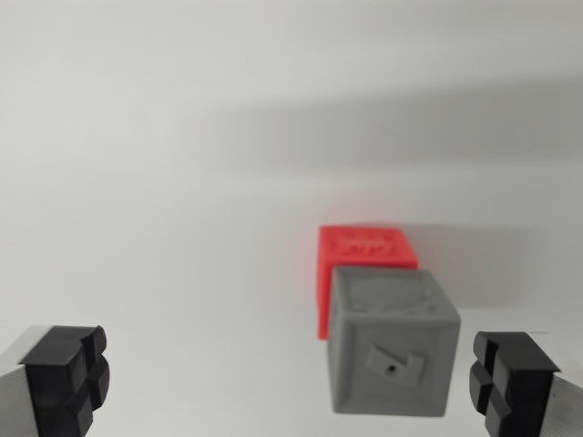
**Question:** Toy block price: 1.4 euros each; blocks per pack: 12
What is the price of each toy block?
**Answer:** 1.4 euros

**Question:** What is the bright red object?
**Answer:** It is a small block with a raised design on its top.

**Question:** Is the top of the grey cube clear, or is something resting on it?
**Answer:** The top of the grey cube is clear.

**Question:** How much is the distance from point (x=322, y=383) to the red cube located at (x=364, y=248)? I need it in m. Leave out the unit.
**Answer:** 0.126

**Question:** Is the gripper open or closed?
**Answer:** The gripper is open, with its two fingers far apart.

